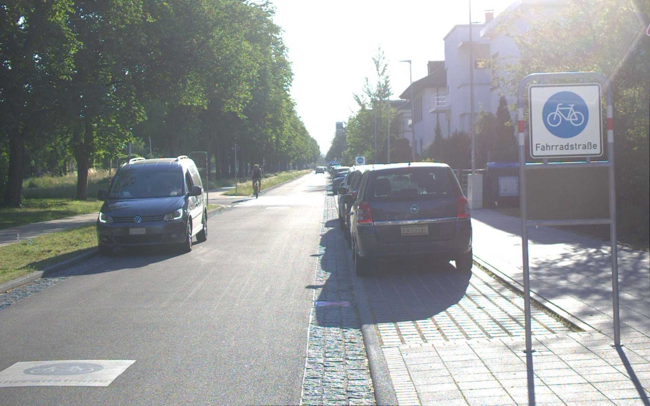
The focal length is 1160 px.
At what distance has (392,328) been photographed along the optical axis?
11.6 meters

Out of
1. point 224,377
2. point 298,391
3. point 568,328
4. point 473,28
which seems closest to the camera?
point 298,391

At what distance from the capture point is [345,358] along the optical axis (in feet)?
32.7

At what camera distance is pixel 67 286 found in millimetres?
16501

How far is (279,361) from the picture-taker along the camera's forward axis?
9.91 metres

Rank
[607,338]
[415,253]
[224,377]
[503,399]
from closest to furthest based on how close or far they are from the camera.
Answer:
1. [503,399]
2. [224,377]
3. [607,338]
4. [415,253]

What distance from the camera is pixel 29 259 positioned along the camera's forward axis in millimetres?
20271

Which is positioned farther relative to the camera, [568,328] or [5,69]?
[5,69]

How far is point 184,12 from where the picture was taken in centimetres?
4446

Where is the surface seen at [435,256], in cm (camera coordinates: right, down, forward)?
(160, 81, 1644)

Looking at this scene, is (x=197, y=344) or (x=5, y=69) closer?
(x=197, y=344)

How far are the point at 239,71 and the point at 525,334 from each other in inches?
1395

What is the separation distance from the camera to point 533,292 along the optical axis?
46.0 feet

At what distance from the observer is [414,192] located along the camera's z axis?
16490 millimetres

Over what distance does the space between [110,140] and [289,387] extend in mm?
41009

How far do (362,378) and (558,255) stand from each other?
9.92m

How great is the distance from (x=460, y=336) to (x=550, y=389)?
2.35m

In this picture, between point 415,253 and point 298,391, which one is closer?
point 298,391

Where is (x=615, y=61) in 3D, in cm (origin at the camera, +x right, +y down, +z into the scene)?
(602, -281, 2384)

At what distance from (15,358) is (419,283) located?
7042 mm

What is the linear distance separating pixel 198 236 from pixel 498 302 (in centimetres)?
1013

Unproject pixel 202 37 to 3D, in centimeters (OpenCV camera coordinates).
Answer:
(-488, -649, 4692)

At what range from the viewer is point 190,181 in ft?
80.4
